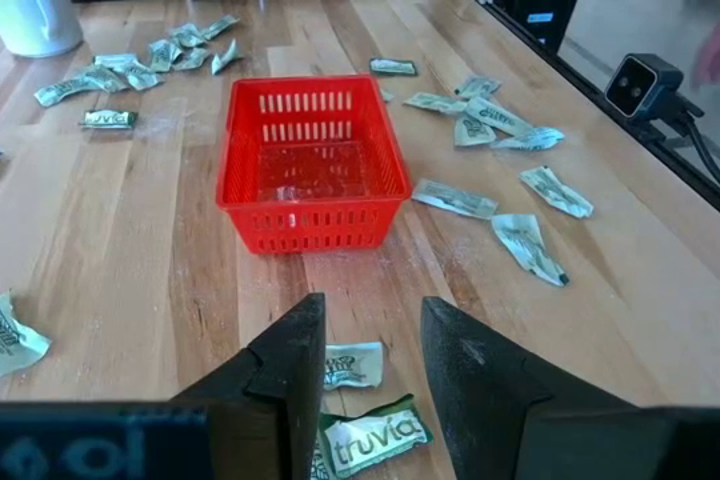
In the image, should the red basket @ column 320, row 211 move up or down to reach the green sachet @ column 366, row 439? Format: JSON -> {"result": "down"}
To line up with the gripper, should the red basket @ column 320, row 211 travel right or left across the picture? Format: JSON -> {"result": "right"}
